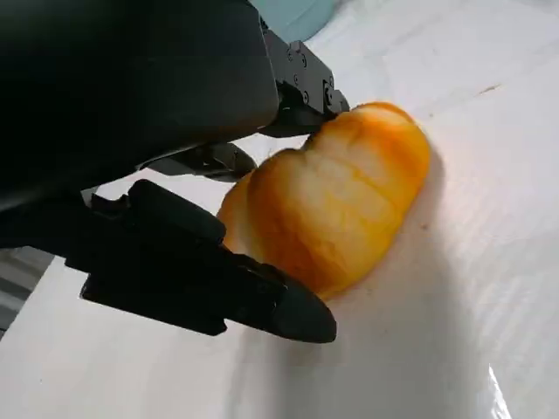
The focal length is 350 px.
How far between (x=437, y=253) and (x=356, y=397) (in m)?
0.058

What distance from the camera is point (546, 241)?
0.346ft

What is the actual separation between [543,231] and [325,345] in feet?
0.279

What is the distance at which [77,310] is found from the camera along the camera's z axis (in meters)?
0.344

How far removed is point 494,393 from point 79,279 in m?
0.433

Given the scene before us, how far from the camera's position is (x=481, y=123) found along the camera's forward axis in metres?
0.149

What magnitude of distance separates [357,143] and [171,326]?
0.528 feet

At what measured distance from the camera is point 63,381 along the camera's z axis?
26.8 cm

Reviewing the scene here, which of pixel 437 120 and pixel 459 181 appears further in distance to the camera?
pixel 437 120

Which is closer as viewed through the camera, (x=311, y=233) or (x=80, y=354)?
(x=311, y=233)

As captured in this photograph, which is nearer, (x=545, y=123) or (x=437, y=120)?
(x=545, y=123)

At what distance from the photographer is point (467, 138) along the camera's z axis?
0.149 metres

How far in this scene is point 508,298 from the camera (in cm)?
10.2

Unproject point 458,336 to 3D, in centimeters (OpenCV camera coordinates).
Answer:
(5.3, 3.9, 10.5)

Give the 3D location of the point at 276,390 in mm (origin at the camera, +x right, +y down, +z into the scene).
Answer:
(-3, 72, 136)

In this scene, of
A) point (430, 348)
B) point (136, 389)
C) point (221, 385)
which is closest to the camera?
point (430, 348)

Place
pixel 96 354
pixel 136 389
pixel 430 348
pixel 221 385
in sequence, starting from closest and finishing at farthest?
1. pixel 430 348
2. pixel 221 385
3. pixel 136 389
4. pixel 96 354

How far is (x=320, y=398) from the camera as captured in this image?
0.121 m

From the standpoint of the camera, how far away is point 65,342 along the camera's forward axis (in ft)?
1.031

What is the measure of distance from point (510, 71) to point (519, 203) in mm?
76

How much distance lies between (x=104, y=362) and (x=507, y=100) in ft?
0.951

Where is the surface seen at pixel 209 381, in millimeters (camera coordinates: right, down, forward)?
(-36, 81, 163)

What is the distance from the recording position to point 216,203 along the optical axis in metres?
0.276
